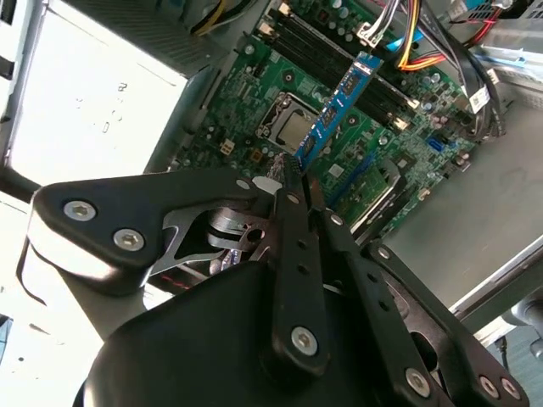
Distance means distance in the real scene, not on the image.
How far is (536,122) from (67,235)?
35.8 centimetres

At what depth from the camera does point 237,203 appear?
4.59 inches

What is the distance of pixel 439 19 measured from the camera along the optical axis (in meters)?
0.257

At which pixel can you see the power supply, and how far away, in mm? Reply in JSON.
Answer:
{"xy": [94, 94], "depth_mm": 188}

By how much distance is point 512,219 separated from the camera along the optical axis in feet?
0.871

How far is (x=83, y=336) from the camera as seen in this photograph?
0.229 ft

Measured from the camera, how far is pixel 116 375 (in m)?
0.052

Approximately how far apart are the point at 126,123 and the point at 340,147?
0.216 metres

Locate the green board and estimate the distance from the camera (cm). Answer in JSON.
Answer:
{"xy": [247, 102], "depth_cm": 32.7}

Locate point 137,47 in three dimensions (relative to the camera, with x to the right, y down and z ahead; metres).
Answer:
(-0.070, -0.081, 0.176)

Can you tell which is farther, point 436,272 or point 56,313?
point 436,272

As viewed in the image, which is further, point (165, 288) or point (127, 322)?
point (165, 288)

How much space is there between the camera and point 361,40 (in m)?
0.281

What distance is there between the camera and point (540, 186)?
0.845ft

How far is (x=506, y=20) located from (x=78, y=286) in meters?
0.295

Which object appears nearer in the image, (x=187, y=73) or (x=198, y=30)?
(x=187, y=73)

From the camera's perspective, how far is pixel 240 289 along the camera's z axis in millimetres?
80

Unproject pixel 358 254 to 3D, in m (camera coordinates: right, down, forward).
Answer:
(0.030, 0.018, 0.113)

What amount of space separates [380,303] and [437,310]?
2.9cm
